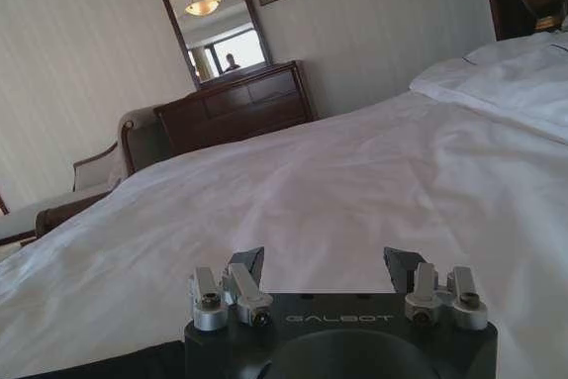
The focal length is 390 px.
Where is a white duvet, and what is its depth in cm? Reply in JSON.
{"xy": [486, 180], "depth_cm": 45.0}
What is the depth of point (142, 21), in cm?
326.3
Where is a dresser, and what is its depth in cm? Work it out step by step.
Location: (264, 101)
Edge pixels: (164, 129), (305, 88)
Apparent size = √((305 - 164)² + (129 - 88)²) = 147 px
Real size ≈ 114.8 cm
Depth = focal length · real size / apparent size = 390 · 114.8 / 147 = 304.6 cm
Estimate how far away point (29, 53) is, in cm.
341.1
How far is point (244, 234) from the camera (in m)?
0.521
